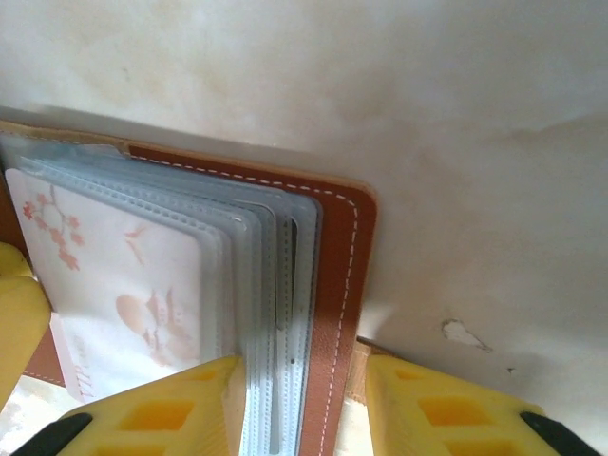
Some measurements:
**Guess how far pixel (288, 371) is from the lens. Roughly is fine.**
4 inches

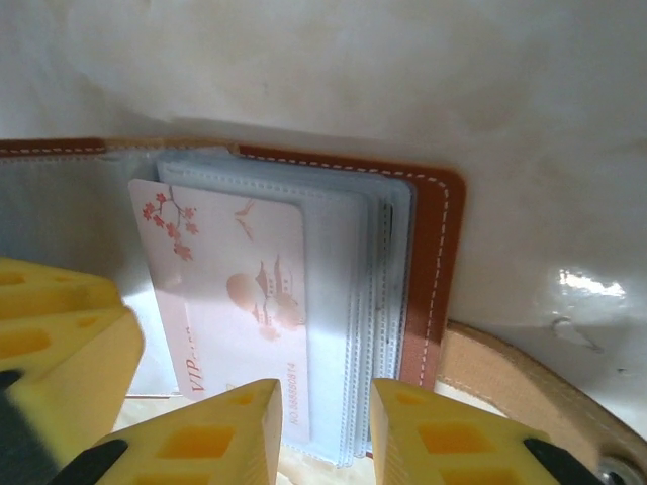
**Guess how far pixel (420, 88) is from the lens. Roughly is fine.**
3 inches

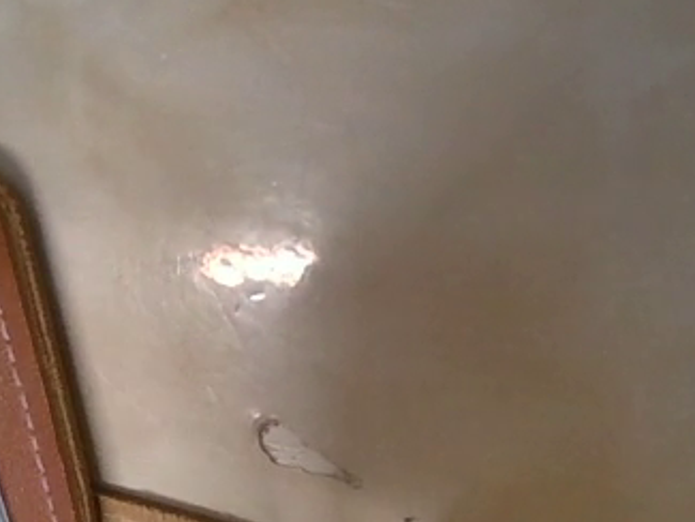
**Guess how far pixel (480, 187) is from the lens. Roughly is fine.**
3 inches

